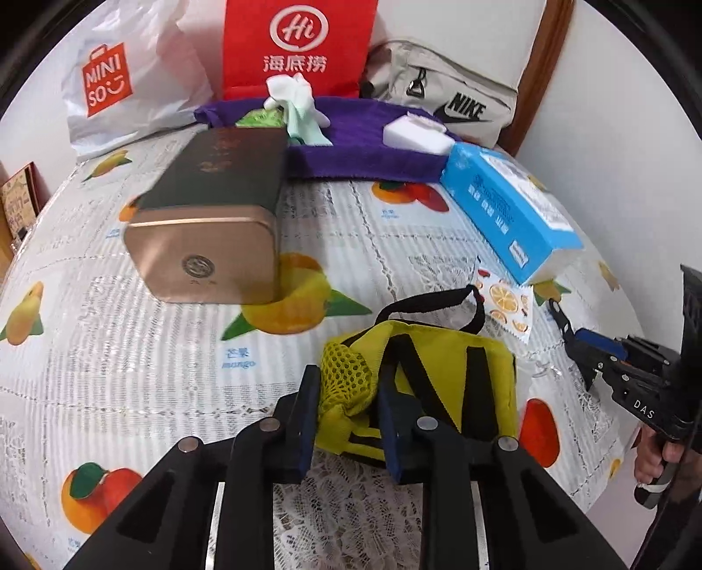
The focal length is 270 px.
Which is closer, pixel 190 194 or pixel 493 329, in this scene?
pixel 190 194

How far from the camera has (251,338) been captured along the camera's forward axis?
0.454ft

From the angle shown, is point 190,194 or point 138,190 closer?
point 190,194

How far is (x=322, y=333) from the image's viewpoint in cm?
14.9

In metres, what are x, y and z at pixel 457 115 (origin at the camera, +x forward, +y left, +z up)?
(0.380, -0.206, 0.353)

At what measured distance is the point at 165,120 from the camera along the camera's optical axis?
24.9 centimetres

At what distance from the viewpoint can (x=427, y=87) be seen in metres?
0.343

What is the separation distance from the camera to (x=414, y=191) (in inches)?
10.01

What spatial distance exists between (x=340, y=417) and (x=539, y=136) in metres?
0.828

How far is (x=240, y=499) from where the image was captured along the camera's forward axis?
0.149 ft

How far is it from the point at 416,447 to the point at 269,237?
0.327ft

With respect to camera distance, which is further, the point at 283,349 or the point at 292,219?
the point at 292,219

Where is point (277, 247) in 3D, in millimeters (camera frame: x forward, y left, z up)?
(122, 33, 27)

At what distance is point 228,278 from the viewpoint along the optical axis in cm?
13.0

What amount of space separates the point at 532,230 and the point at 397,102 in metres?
0.354

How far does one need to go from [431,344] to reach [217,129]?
20.9 centimetres

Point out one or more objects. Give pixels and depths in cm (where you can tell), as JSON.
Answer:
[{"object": "purple towel", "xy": [364, 149], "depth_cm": 21.6}, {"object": "long bronze tin", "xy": [211, 219], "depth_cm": 10.1}, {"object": "white plastic shopping bag", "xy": [119, 88]}, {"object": "pale crumpled cloth", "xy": [299, 105], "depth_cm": 22.6}, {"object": "white sponge", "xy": [417, 134], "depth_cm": 27.7}, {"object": "red paper bag", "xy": [303, 44]}]

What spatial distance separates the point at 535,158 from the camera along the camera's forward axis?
0.528m
